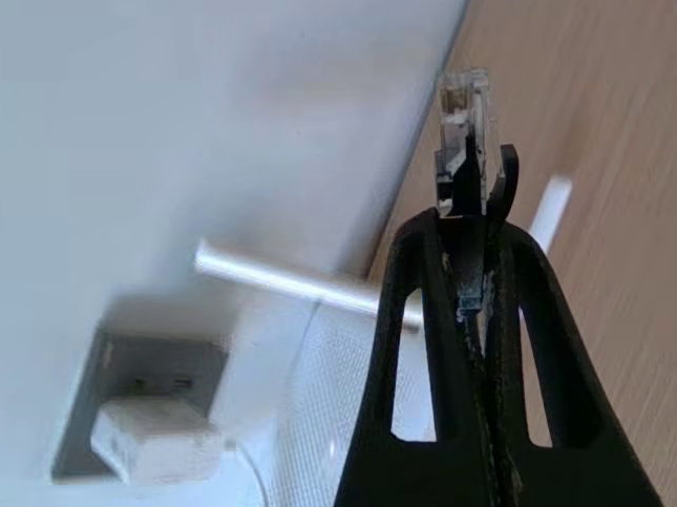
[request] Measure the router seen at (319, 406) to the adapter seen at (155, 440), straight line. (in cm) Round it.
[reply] 12 cm
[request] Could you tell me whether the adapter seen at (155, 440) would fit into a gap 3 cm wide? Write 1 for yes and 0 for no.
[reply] 0
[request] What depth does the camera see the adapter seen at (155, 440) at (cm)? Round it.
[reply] 37 cm
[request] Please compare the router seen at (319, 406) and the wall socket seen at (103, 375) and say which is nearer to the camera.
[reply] The wall socket
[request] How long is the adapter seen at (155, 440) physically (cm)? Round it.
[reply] 7 cm
